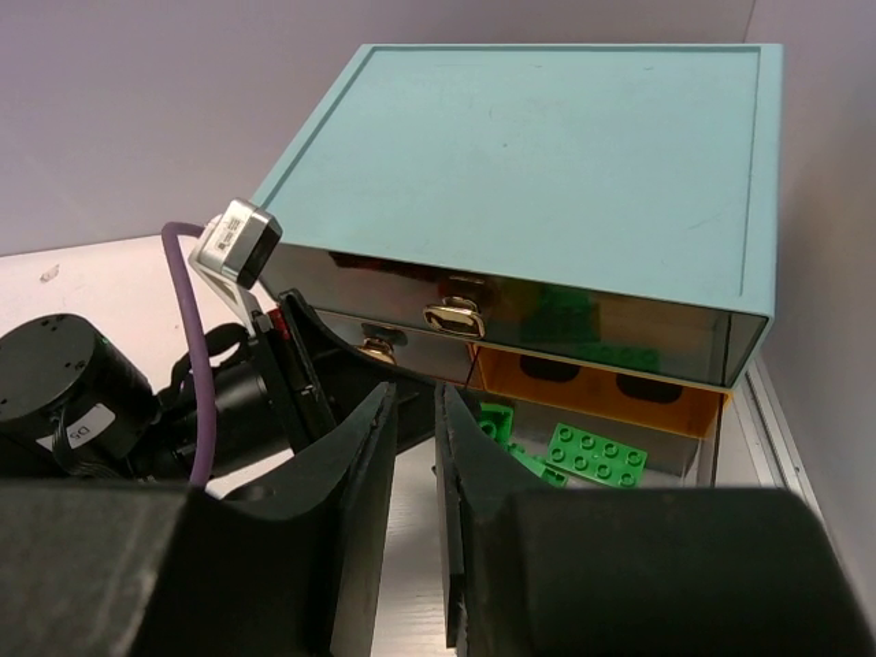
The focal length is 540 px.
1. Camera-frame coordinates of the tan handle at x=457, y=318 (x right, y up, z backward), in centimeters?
1.2, 1.1, -33.0
